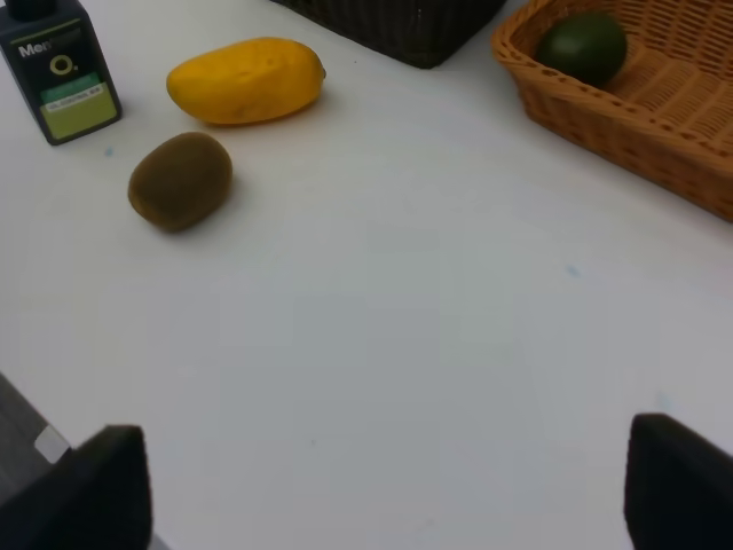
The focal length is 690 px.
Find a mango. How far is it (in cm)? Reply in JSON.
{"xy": [260, 79], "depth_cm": 50.9}
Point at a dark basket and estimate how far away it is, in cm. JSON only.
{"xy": [418, 33], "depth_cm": 57.0}
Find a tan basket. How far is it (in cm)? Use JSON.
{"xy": [660, 120], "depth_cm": 46.0}
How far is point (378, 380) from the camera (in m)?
0.407
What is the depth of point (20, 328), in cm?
42.9
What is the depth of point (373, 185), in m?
0.511
